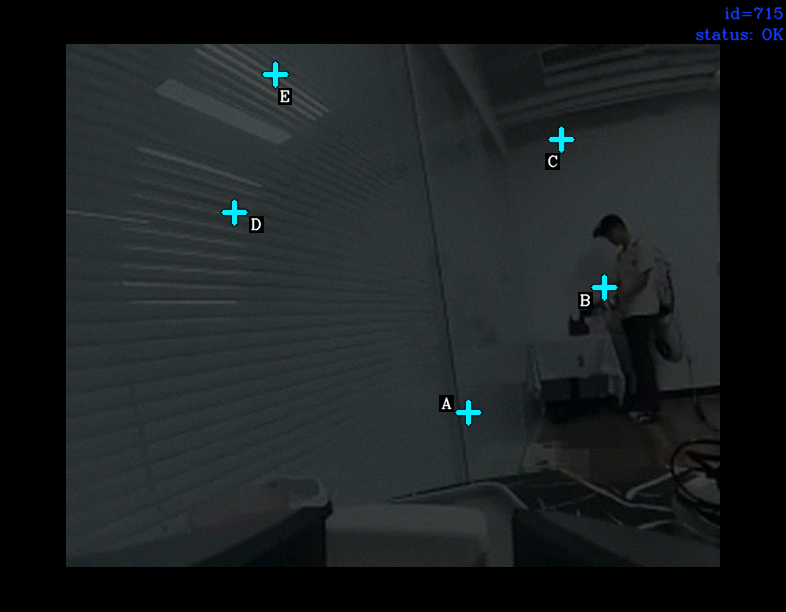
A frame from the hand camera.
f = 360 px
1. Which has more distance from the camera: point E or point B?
Point B
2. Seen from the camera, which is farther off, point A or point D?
Point A
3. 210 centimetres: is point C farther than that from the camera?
Yep
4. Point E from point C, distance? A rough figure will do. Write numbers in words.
Three hundred thirty-seven centimetres
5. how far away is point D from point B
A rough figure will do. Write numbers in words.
Three hundred thirty centimetres
